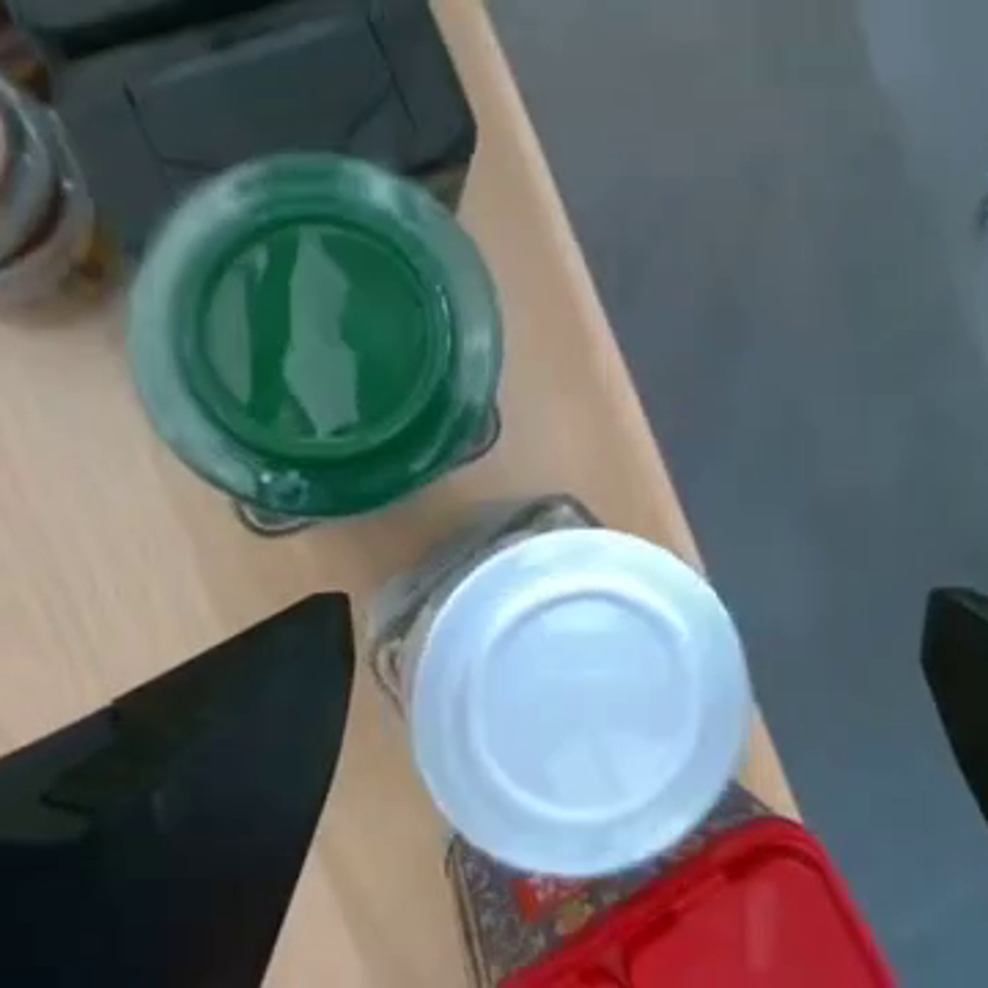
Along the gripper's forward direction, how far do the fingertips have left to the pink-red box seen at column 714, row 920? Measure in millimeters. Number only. 14
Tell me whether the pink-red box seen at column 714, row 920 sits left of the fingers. no
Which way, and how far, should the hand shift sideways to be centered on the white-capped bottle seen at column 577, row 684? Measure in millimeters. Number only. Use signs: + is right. -8
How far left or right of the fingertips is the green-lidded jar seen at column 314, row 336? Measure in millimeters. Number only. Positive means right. -40
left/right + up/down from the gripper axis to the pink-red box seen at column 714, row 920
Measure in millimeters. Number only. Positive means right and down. [14, 61]
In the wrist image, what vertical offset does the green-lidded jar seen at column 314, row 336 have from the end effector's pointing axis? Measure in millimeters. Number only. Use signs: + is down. -35
